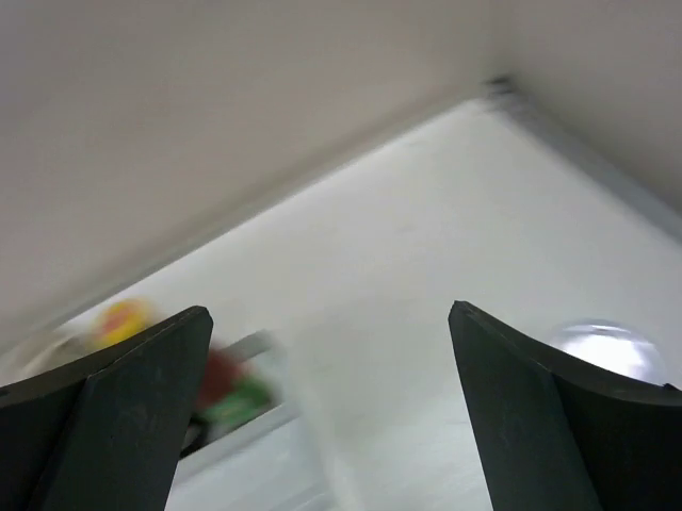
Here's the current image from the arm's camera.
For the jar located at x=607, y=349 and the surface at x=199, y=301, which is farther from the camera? The surface at x=199, y=301.
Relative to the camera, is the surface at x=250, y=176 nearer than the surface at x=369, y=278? No.
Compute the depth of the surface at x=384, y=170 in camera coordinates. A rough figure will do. About 0.53 m.
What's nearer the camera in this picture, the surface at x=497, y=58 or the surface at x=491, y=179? The surface at x=491, y=179.
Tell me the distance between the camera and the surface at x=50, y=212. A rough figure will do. About 0.47 m.
